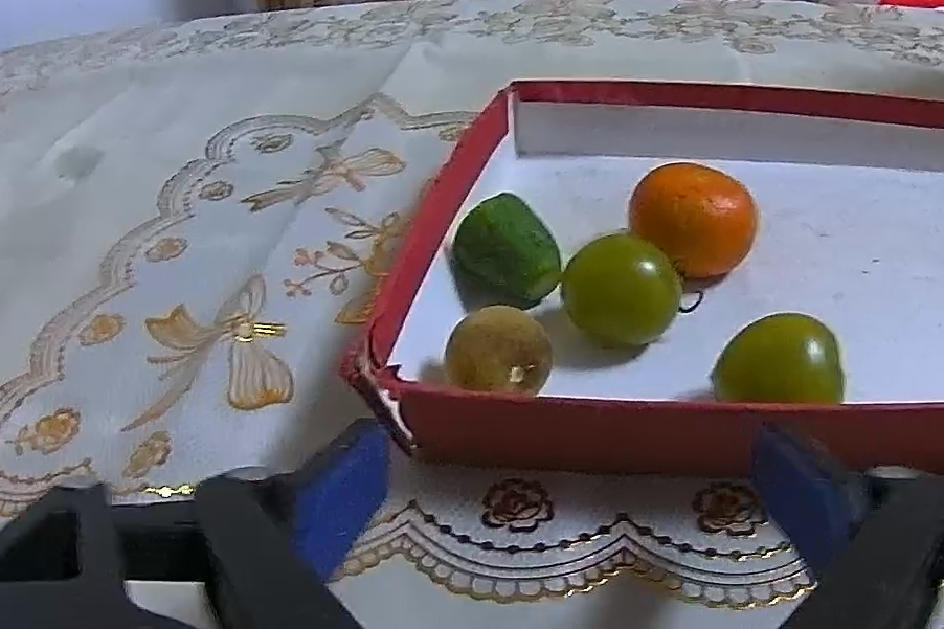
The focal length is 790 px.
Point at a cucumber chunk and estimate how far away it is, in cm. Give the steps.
Position in the image: (506, 247)
Edges: (469, 213), (549, 293)
Apparent size = √((549 − 469)² + (293 − 213)²) = 113 px
True size ≈ 3.7 cm
Distance = focal length × true size ÷ apparent size = 790 × 3.7 ÷ 113 = 25.9 cm
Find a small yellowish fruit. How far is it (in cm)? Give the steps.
Position in the image: (498, 350)
Edges: (446, 345), (552, 354)
Apparent size = √((552 − 446)² + (354 − 345)²) = 106 px
True size ≈ 2.9 cm
Distance = focal length × true size ÷ apparent size = 790 × 2.9 ÷ 106 = 21.6 cm
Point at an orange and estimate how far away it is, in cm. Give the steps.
Position in the image: (694, 219)
Edges: (648, 173), (743, 259)
Apparent size = √((743 − 648)² + (259 − 173)²) = 128 px
True size ≈ 4.3 cm
Distance = focal length × true size ÷ apparent size = 790 × 4.3 ÷ 128 = 26.5 cm
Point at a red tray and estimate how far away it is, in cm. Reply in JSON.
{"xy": [896, 439], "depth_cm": 17.5}
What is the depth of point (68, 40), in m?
0.601
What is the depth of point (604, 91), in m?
0.337
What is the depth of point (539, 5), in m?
0.583
